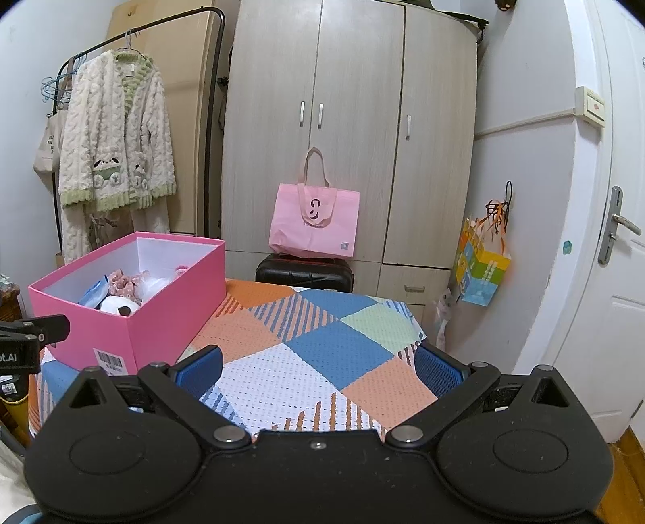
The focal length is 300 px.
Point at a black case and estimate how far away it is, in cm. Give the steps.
Location: (304, 273)
Endpoints: (257, 266), (353, 277)
Apparent span = sqrt((353 - 257)^2 + (277 - 266)^2) = 97 px
Physical span ≈ 35.5 cm
Distance = focal length * physical span / apparent span = 300 * 35.5 / 97 = 109.8 cm
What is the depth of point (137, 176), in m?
0.997
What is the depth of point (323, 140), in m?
1.088
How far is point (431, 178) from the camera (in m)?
1.138
